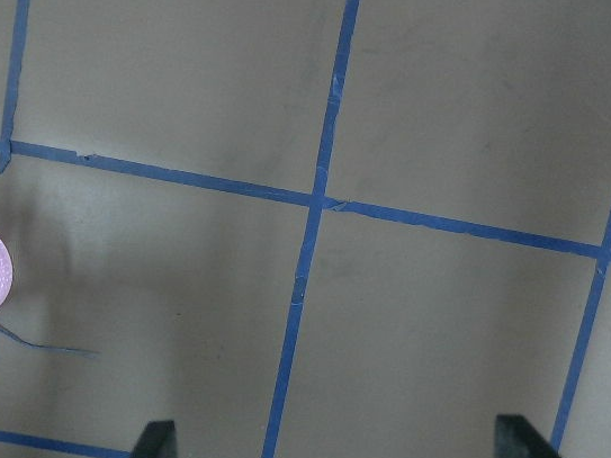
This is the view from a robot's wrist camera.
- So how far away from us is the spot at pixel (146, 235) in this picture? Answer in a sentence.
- The spot at pixel (146, 235) sits about 41.3cm away.
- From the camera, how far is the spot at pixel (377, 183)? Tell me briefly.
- Estimated at 41.3cm.
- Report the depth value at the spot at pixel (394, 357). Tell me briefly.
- Looks like 43.1cm.
